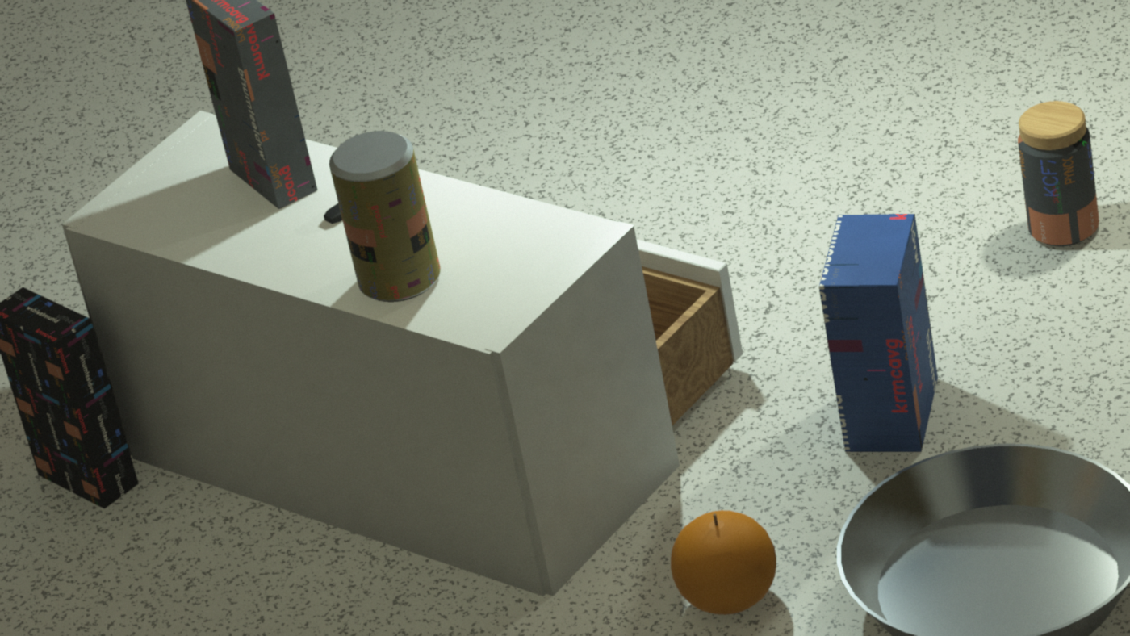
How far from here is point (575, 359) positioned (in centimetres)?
305.2

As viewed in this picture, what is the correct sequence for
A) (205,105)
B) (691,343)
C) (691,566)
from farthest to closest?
1. (205,105)
2. (691,343)
3. (691,566)

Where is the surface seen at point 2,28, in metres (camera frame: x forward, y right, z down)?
(3.992, -0.575, -0.296)

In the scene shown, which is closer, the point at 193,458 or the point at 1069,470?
the point at 1069,470

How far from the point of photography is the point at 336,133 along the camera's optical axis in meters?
3.721

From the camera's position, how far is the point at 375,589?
314.9cm

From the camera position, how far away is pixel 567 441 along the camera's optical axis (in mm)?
3070

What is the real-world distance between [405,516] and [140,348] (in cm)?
27.7

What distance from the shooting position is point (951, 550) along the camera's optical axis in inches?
120.52

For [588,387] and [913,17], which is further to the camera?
[913,17]

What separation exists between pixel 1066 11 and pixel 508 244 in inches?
32.35

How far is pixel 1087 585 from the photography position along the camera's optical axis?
3.000 m

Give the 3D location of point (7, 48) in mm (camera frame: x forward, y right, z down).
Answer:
(3957, -565, -273)

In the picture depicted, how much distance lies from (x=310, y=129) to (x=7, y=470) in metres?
0.538

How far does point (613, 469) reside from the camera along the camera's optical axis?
3.133m

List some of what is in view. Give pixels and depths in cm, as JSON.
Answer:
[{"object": "box", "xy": [879, 332], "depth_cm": 311.0}]

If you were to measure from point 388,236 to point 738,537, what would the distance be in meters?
0.356

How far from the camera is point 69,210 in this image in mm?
3690
